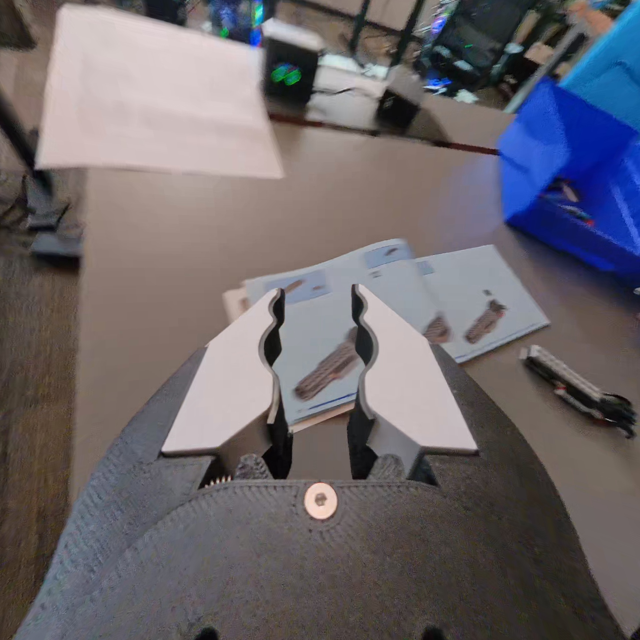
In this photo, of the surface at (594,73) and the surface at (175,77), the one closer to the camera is the surface at (175,77).
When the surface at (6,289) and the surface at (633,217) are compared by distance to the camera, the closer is the surface at (633,217).
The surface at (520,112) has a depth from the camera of 49.5 cm.
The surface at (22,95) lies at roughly 122.7 cm from the camera.
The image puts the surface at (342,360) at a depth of 22.5 cm.
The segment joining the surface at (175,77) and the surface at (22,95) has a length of 165.6 cm.
